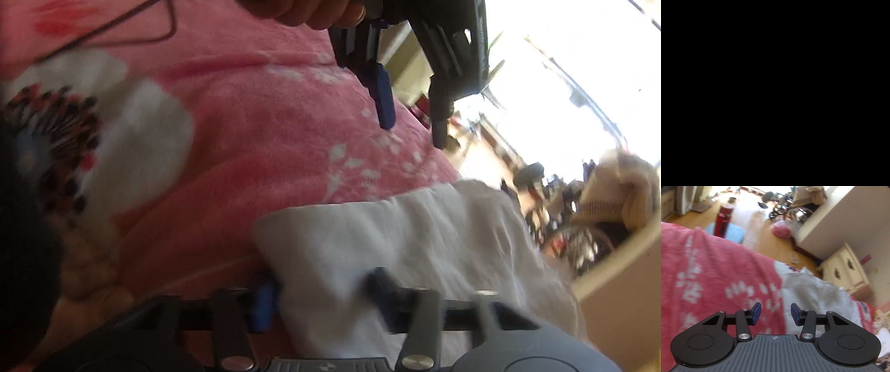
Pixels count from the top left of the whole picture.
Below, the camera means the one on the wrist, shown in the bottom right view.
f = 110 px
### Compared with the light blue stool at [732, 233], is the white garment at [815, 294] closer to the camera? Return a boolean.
true

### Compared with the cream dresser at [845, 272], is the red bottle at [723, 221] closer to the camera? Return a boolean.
true

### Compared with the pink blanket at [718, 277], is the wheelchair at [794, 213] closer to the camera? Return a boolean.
false

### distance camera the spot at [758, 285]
20.6 centimetres

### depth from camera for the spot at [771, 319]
18.7 centimetres

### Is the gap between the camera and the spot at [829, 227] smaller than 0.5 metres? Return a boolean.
false

